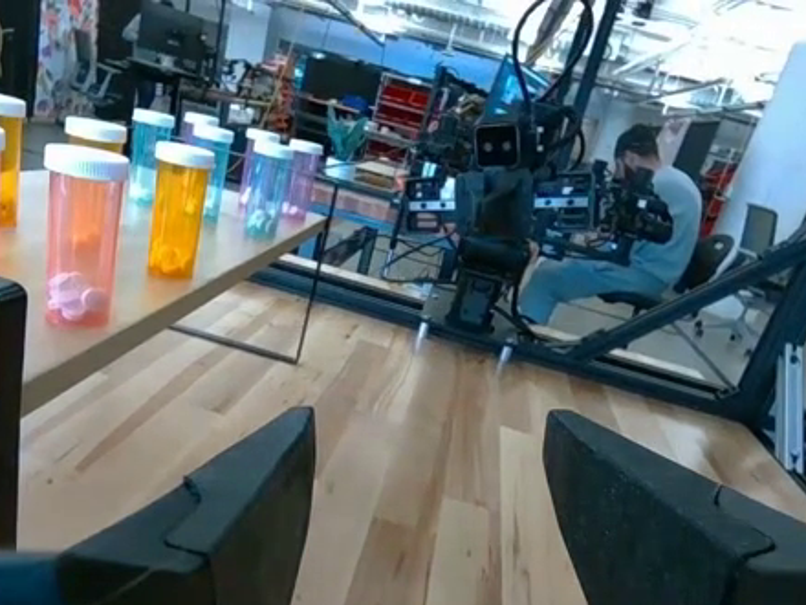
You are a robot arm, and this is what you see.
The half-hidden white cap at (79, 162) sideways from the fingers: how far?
Left 11.3 centimeters

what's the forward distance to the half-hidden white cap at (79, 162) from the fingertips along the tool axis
10.7 centimeters

